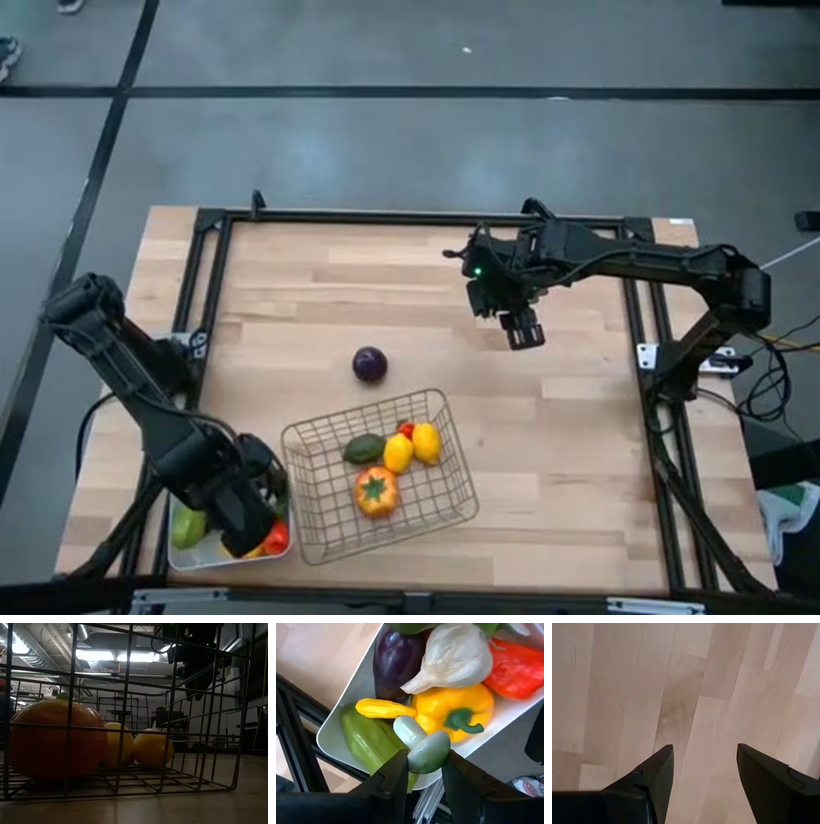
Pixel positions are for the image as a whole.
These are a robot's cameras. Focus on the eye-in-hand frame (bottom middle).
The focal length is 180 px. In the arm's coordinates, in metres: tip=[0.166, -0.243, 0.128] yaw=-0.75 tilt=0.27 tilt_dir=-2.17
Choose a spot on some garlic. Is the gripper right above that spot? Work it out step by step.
Garlic: at (451, 653)
Spot straight below the gripper: (410, 701)
Gap right in the image ≈ 0.022 m
Gap up in the image ≈ 0.051 m
Image right, in the arm's axes = (cos(yaw), sin(yaw)) = (cos(-0.75), sin(-0.75)) = (0.732, -0.682)
Image up, in the arm's axes = (-sin(yaw), cos(yaw)) = (0.682, 0.732)
Move = gap right × image right + gap up × image up = 0.022 × (0.732, -0.682) + 0.051 × (0.682, 0.732) = (0.051, 0.022) m
Target = tip + move = (0.166, -0.243) + (0.051, 0.022) = (0.217, -0.221) m
Distance to move = √(0.051² + 0.022²) = 0.056 m
Lined up (within 0.02 m)? 0.056 ≥ 0.02, so no
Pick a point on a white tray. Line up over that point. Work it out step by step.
White tray: at (337, 718)
Spot straight below the gripper: (410, 701)
Gap right in the image ≈ -0.078 m
Gap up in the image ≈ -0.026 m
Image right, in the arm's axes = (cos(yaw), sin(yaw)) = (cos(-0.75), sin(-0.75)) = (0.732, -0.682)
Image up, in the arm's axes = (-sin(yaw), cos(yaw)) = (0.682, 0.732)
Move = gap right × image right + gap up × image up = -0.078 × (0.732, -0.682) + (-0.026) × (0.682, 0.732) = (-0.075, 0.034) m
Target = tip + move = (0.166, -0.243) + (-0.075, 0.034) = (0.091, -0.209) m
Distance to move = √((-0.075)² + 0.034²) = 0.082 m
Lined up already (within 0.02 m)? 0.082 ≥ 0.02, so no
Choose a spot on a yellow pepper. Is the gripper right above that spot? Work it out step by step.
Yellow pepper: at (457, 706)
Spot straight below the gripper: (410, 701)
Gap right in the image ≈ 0.039 m
Gap up in the image ≈ 0.002 m
Image right, in the arm's axes = (cos(yaw), sin(yaw)) = (cos(-0.75), sin(-0.75)) = (0.732, -0.682)
Image up, in the arm's axes = (-sin(yaw), cos(yaw)) = (0.682, 0.732)
Move = gap right × image right + gap up × image up = 0.039 × (0.732, -0.682) + 0.002 × (0.682, 0.732) = (0.030, -0.025) m
Target = tip + move = (0.166, -0.243) + (0.030, -0.025) = (0.196, -0.268) m
Distance to move = √(0.030² + (-0.025)²) = 0.039 m
Lined up (within 0.02 m)? 0.039 ≥ 0.02, so no
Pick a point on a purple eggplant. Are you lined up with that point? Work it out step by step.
Purple eggplant: at (396, 656)
Spot straight below the gripper: (410, 701)
Gap right in the image ≈ -0.012 m
Gap up in the image ≈ 0.042 m
Image right, in the arm's axes = (cos(yaw), sin(yaw)) = (cos(-0.75), sin(-0.75)) = (0.732, -0.682)
Image up, in the arm's axes = (-sin(yaw), cos(yaw)) = (0.682, 0.732)
Move = gap right × image right + gap up × image up = -0.012 × (0.732, -0.682) + 0.042 × (0.682, 0.732) = (0.020, 0.039) m
Target = tip + move = (0.166, -0.243) + (0.020, 0.039) = (0.186, -0.204) m
Distance to move = √(0.020² + 0.039²) = 0.044 m
Lined up (within 0.02 m)? 0.044 ≥ 0.02, so no
